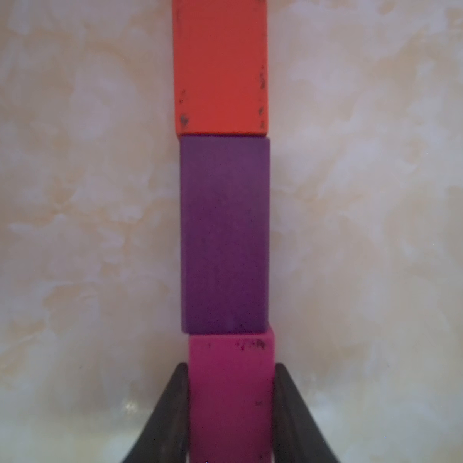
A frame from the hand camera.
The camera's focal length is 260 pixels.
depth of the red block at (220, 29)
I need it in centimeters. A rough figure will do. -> about 8cm
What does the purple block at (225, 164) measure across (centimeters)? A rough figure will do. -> about 3cm
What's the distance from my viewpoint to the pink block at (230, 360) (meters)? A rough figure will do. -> about 0.08m
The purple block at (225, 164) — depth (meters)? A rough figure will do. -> about 0.08m
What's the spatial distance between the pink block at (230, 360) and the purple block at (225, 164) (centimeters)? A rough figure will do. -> about 6cm
